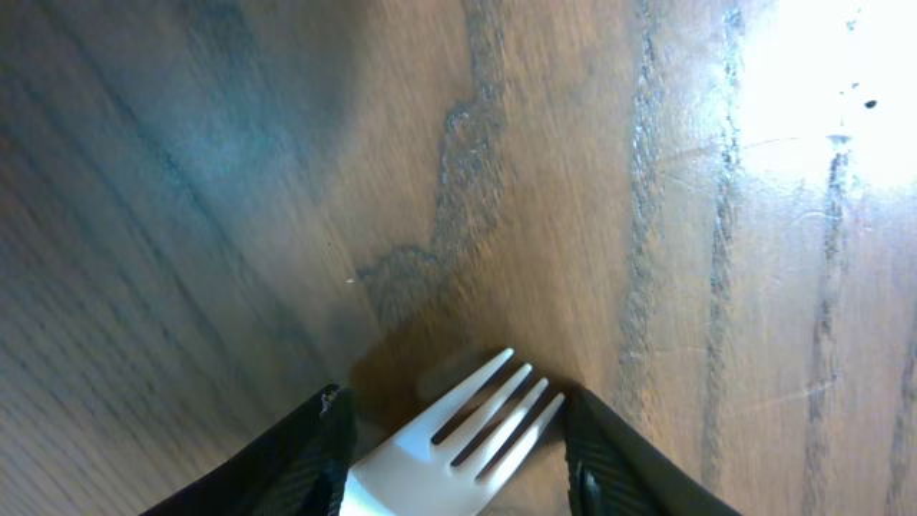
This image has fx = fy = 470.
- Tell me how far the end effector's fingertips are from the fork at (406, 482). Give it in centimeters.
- Around 1.4 centimeters, I'd say.
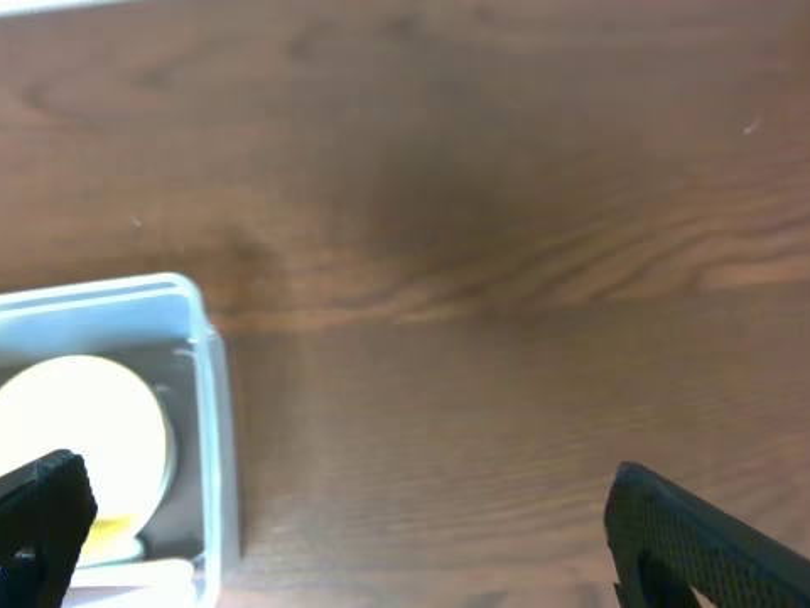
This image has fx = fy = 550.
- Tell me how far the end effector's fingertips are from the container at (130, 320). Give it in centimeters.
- Around 28.9 centimeters, I'd say.
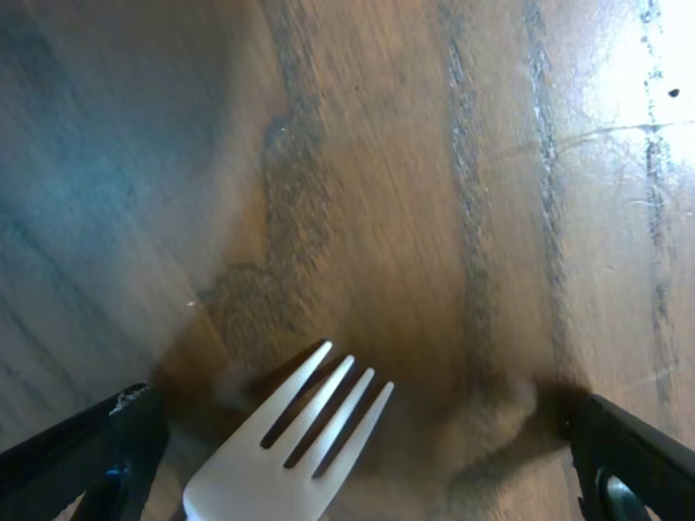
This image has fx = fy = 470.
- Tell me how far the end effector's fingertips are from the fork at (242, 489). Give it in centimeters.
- Around 2.6 centimeters, I'd say.
